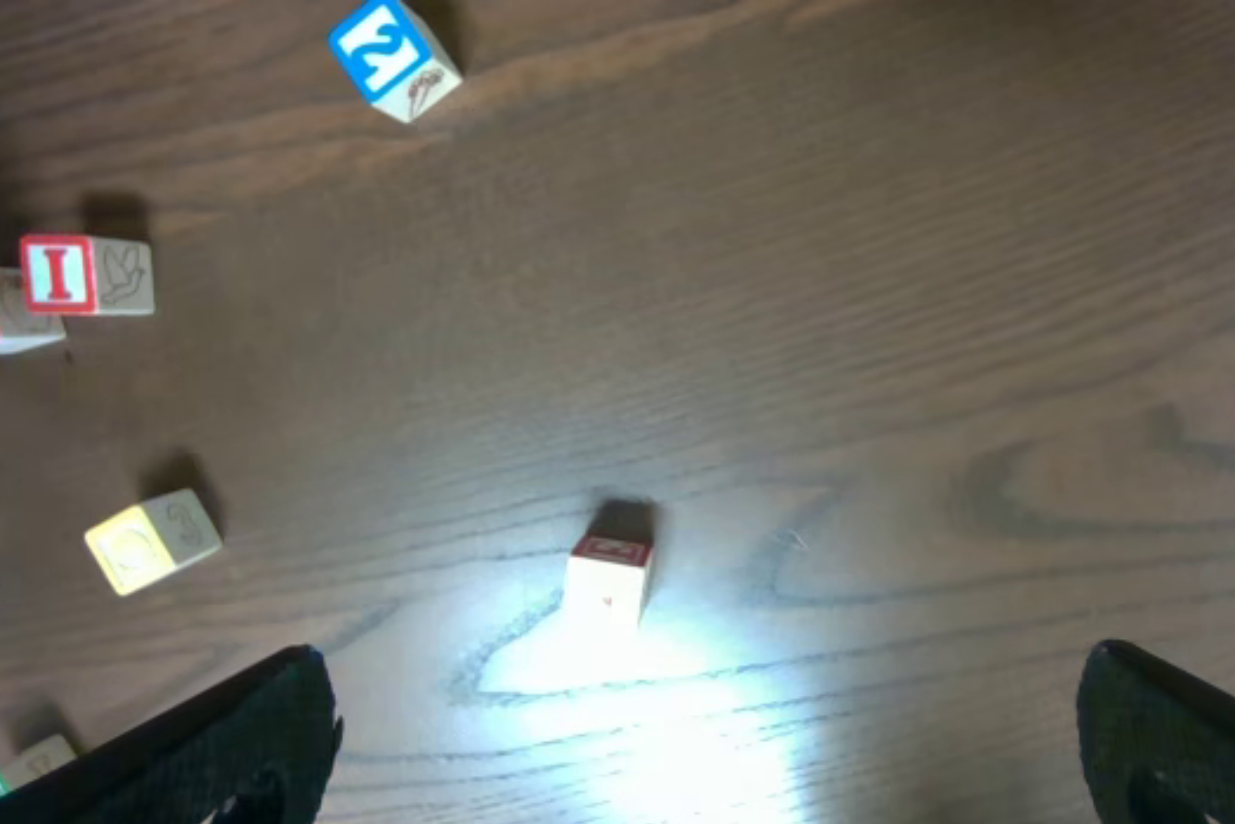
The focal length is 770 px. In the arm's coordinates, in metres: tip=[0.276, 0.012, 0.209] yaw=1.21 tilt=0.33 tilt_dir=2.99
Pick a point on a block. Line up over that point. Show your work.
Block: pixel (90, 272)
Going straight down, the gripper lands at: (735, 448)
Gap right in the picture ≈ -0.248 m
Gap up in the picture ≈ 0.069 m
Picture right, in the arm's axes = (cos(yaw), sin(yaw)) = (cos(1.21), sin(1.21)) = (0.353, 0.936)
Picture up, in the arm's axes = (-sin(yaw), cos(yaw)) = (-0.936, 0.353)
Move = gap right * picture right + gap up * picture up = -0.248 * (0.353, 0.936) + 0.069 * (-0.936, 0.353) = (-0.152, -0.208) m
Goal = tip + move = (0.276, 0.012) + (-0.152, -0.208) = (0.124, -0.196) m
Length of the move = sqrt((-0.152)^2 + (-0.208)^2) = 0.258 m
Already lined up (within 0.02 m)? 0.258 >= 0.02, so no
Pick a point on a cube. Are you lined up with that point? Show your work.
Cube: pixel (159, 539)
Going straight down, the gripper lands at: (735, 448)
Gap right in the picture ≈ -0.233 m
Gap up in the picture ≈ -0.038 m
Picture right, in the arm's axes = (cos(yaw), sin(yaw)) = (cos(1.21), sin(1.21)) = (0.353, 0.936)
Picture up, in the arm's axes = (-sin(yaw), cos(yaw)) = (-0.936, 0.353)
Move = gap right * picture right + gap up * picture up = -0.233 * (0.353, 0.936) + (-0.038) * (-0.936, 0.353) = (-0.047, -0.232) m
Goal = tip + move = (0.276, 0.012) + (-0.047, -0.232) = (0.229, -0.220) m
Length of the move = sqrt((-0.047)^2 + (-0.232)^2) = 0.237 m
Lined up (within 0.02 m)? 0.237 >= 0.02, so no
